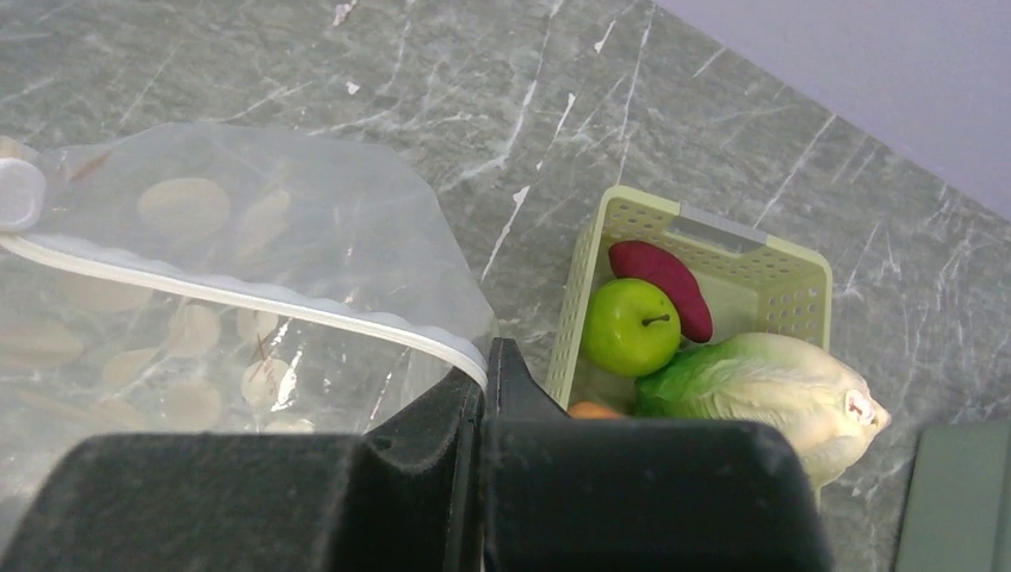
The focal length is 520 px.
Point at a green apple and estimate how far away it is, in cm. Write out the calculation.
Pixel: (633, 322)
Endpoints: (624, 376), (642, 280)
Apparent span = √((642 − 624)² + (376 − 280)²) = 98 px
Real span ≈ 7.5 cm
Distance from the camera = focal length × real span / apparent span = 520 × 7.5 / 98 = 39.8 cm
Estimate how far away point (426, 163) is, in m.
0.458
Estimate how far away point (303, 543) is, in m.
0.029
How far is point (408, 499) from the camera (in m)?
0.047
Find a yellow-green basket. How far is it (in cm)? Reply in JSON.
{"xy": [763, 277], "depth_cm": 47.1}
